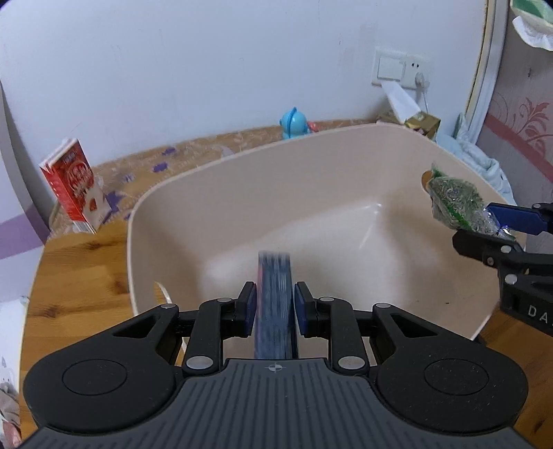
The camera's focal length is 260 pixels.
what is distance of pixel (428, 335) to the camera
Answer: 7.0cm
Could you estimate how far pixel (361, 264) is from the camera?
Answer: 27.5cm
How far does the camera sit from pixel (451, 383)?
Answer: 4.4cm
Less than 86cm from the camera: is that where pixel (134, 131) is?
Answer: Yes
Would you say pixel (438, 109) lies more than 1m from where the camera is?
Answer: No
